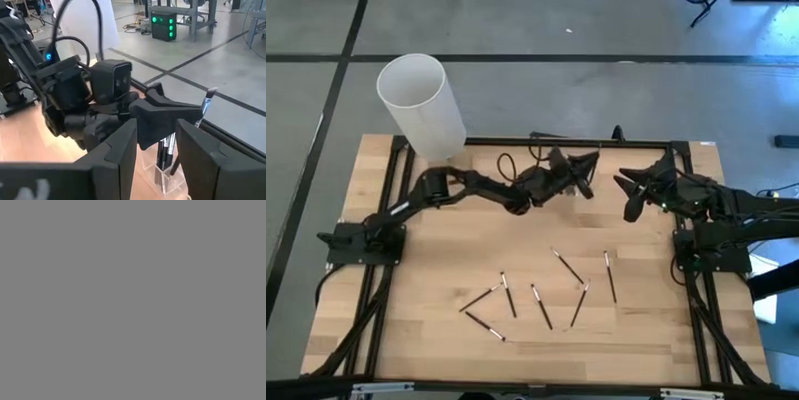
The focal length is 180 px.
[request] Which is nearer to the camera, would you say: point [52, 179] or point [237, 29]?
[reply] Point [52, 179].
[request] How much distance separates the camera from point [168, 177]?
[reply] 345 millimetres.
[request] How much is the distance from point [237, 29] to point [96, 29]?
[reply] 3771 millimetres.
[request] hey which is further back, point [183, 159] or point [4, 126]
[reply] Point [4, 126].
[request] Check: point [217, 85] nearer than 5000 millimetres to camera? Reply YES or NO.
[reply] YES.
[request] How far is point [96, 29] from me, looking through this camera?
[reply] 468 millimetres.
